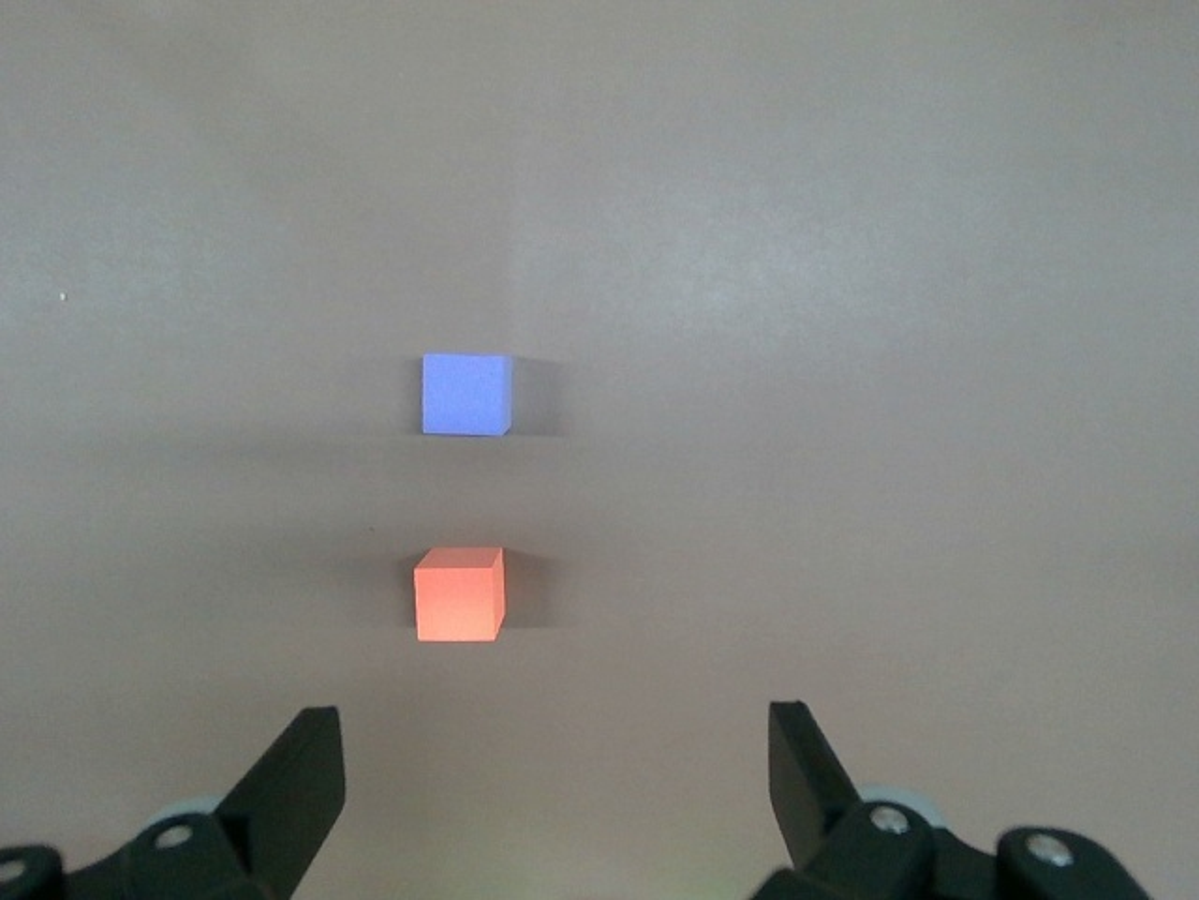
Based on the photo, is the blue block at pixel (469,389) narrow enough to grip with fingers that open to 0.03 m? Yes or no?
no
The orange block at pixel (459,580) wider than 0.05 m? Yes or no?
yes
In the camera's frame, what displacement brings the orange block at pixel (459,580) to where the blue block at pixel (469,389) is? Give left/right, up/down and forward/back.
0.012 m right, 0.148 m up, 0.026 m back
